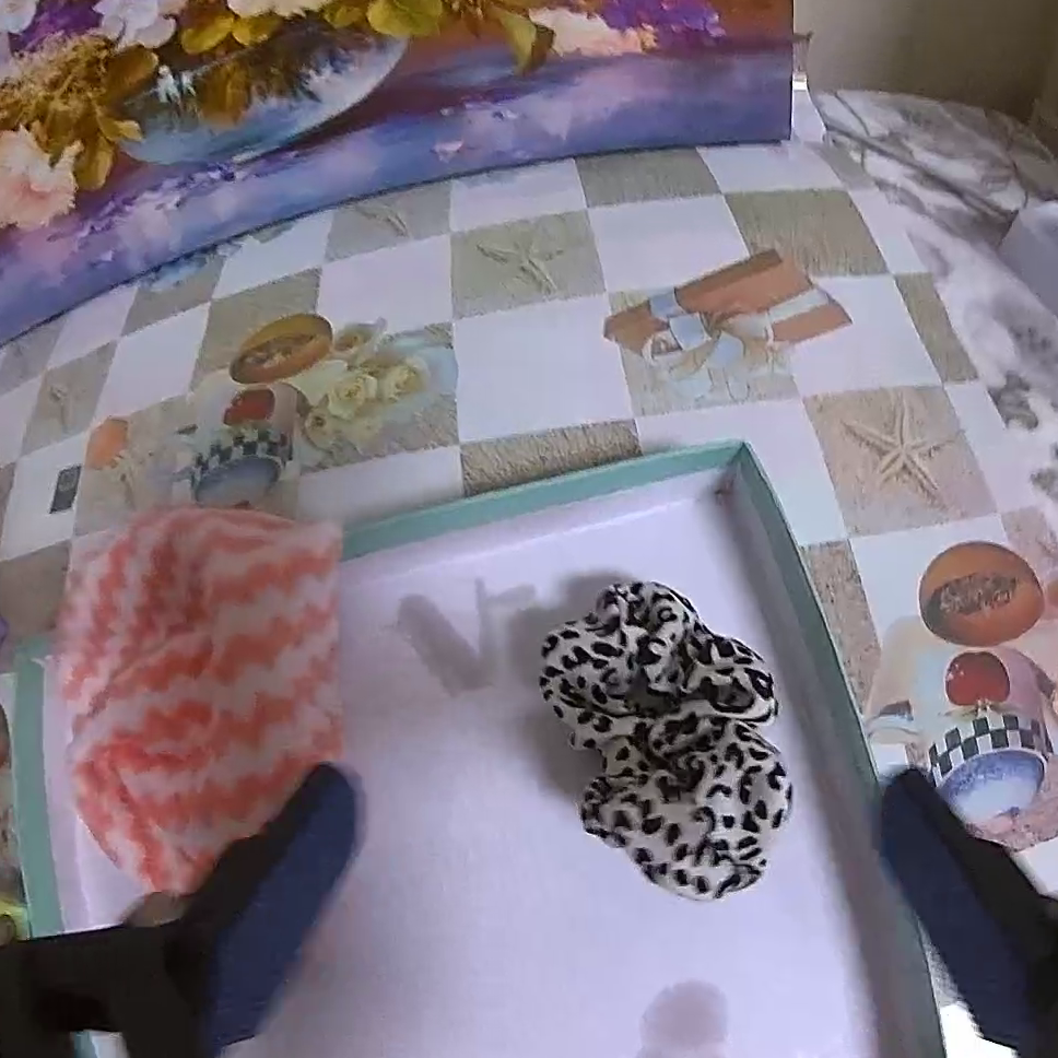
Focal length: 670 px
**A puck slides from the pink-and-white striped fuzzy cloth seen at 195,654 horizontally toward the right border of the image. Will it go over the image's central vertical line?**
yes

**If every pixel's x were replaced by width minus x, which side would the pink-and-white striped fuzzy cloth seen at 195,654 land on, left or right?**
right

